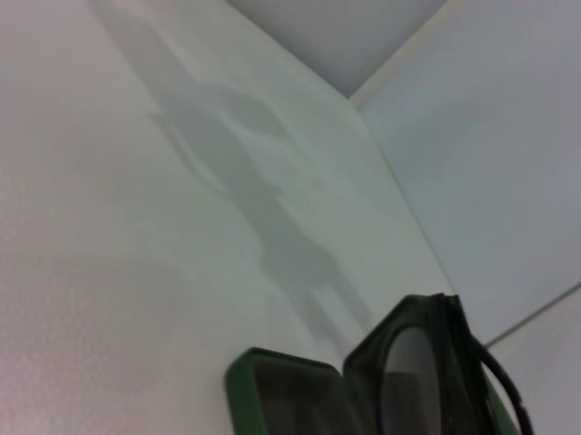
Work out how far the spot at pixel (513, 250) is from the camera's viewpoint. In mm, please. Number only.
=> 502
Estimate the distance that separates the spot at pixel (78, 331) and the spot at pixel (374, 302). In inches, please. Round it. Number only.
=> 9
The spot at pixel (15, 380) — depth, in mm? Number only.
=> 164
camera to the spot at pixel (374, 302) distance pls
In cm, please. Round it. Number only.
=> 39
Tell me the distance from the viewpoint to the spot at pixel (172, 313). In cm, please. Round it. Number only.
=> 23
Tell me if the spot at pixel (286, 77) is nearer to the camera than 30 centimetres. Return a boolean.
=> False
